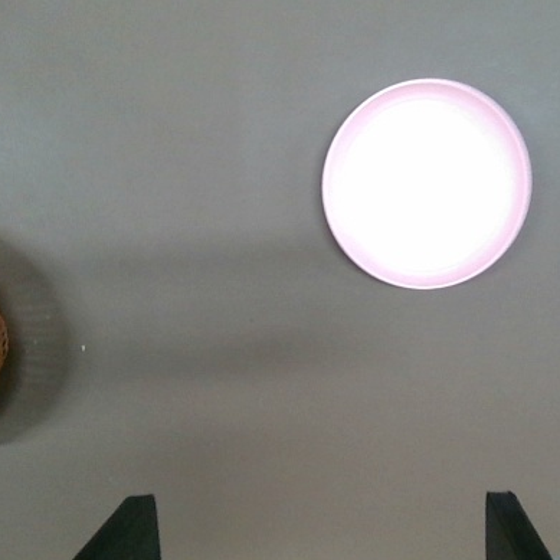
Operator: Camera-to-pink plate at <428, 172> range (m)? Return JSON.
Robot: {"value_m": 0.538}
Operator: Give me the width of the pink plate at <428, 172>, please. Answer in m. Return JSON.
Robot: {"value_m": 0.197}
